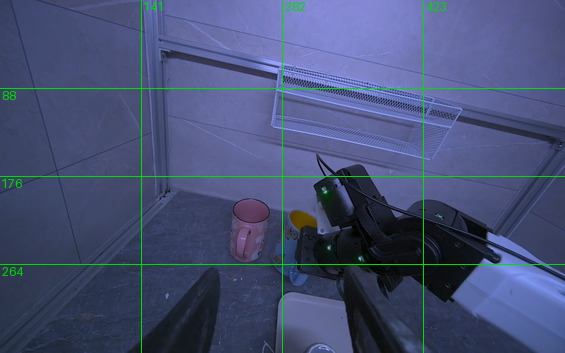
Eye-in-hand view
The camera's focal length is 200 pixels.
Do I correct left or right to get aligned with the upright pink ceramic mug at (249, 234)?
Left
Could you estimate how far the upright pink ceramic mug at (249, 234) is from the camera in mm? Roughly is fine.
435 mm
